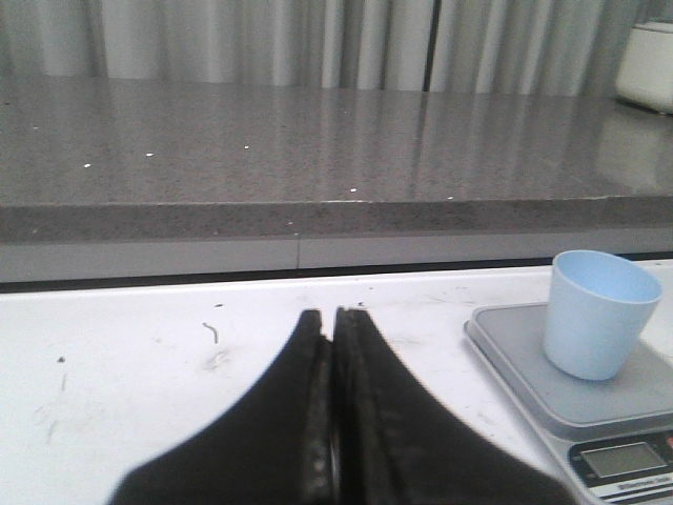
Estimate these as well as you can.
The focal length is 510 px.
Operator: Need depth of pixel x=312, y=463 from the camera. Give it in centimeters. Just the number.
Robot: 6.4
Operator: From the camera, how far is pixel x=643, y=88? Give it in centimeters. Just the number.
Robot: 115.1
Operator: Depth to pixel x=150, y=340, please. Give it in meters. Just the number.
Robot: 0.476
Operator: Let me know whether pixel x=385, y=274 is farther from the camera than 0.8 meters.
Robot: no
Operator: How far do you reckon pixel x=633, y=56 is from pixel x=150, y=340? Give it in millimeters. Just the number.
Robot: 1201
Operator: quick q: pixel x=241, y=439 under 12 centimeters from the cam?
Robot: yes
